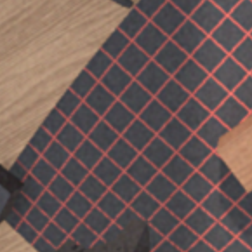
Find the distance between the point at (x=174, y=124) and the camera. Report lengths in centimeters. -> About 36.3 cm
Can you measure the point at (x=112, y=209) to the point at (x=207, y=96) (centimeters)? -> About 14.2 cm
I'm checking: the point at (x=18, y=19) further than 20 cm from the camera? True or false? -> True
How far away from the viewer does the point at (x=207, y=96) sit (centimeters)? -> About 35.0 cm
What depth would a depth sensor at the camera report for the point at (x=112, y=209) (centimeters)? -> About 39.4 cm
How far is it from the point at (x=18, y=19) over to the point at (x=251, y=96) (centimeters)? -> About 23.0 cm
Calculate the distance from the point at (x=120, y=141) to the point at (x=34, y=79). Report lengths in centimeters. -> About 10.3 cm
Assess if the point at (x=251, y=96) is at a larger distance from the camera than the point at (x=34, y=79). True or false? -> False
